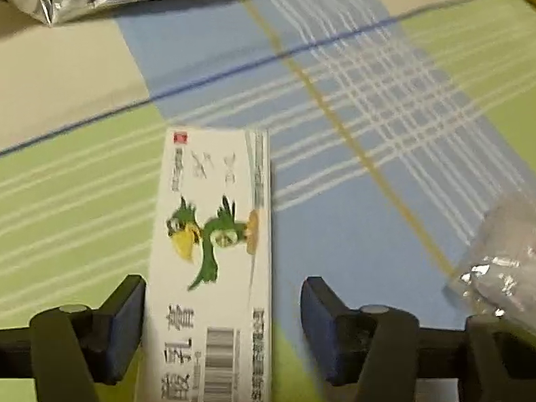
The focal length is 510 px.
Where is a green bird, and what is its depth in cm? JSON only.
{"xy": [221, 232], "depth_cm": 15.5}
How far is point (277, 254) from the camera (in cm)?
18.7
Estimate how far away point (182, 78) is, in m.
0.236
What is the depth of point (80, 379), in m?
0.074
